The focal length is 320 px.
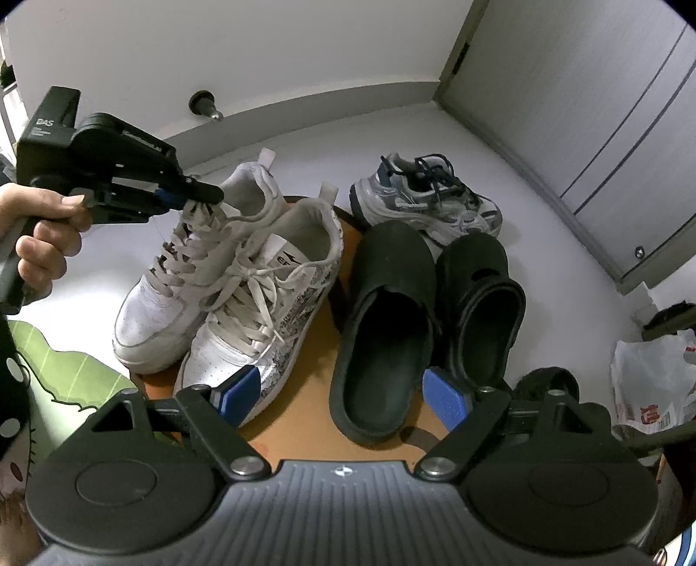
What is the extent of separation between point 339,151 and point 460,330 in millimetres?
399

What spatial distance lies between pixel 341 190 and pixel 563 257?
0.49 meters

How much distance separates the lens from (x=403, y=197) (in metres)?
0.42

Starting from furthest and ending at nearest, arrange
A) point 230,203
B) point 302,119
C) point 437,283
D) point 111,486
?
point 302,119 > point 437,283 > point 230,203 > point 111,486

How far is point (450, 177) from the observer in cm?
42.1

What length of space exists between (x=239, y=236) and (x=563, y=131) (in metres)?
0.72

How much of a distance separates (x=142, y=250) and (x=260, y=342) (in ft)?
0.80

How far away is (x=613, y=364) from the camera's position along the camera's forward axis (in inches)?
18.32

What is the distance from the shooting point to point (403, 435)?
1.133ft

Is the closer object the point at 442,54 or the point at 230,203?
the point at 230,203

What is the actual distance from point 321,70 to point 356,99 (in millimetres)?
123

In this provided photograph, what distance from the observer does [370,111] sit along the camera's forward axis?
65.8 centimetres

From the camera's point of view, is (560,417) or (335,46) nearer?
(560,417)

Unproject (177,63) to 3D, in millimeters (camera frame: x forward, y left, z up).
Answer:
(317, 232, 318)

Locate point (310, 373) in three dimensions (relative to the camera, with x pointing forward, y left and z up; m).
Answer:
(0.358, 0.039, -0.090)

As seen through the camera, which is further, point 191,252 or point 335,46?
point 335,46

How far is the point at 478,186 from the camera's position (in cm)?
61.2

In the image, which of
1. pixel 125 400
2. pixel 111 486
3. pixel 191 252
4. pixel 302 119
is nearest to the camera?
pixel 111 486

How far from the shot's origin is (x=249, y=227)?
0.32 meters

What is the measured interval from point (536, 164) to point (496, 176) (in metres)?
0.13

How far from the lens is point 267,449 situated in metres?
0.31

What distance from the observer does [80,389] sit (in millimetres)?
277

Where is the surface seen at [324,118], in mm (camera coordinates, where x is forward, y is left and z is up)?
(589, 43, 357)
